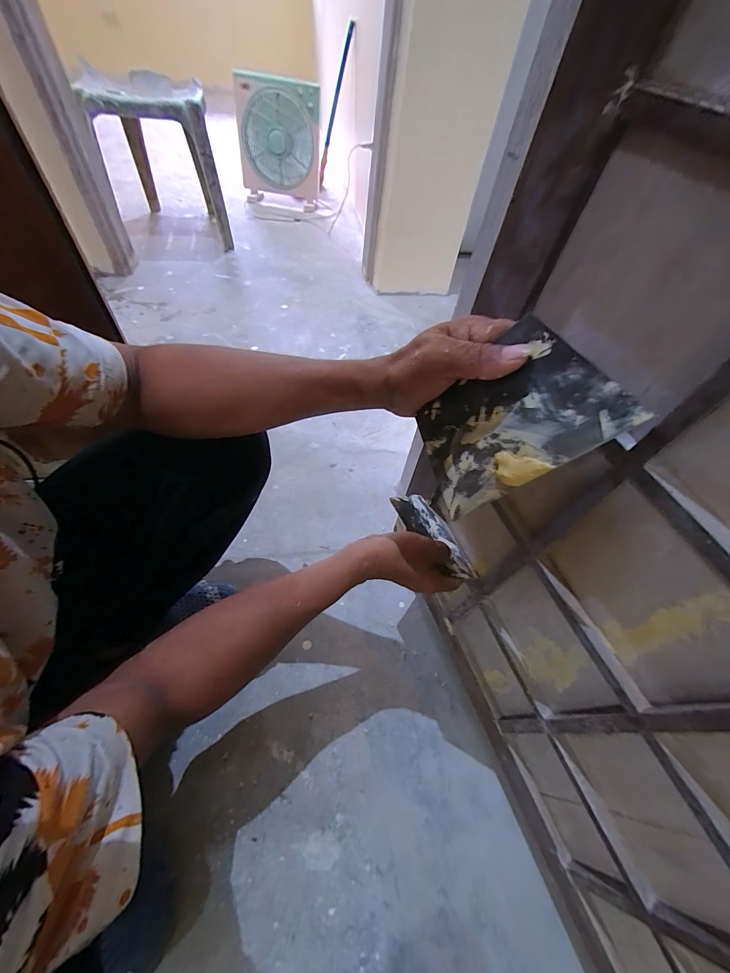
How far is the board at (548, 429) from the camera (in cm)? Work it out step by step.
Edge pixels: (444, 515), (645, 408)
Actual span ≈ 16.9 cm
Span in pixels = √((645 - 444)² + (515 - 408)²) = 228 px
Focal length ≈ 350 px
Distance from the camera = focal length · actual span / span in pixels = 350 · 16.9 / 228 = 25.9 cm
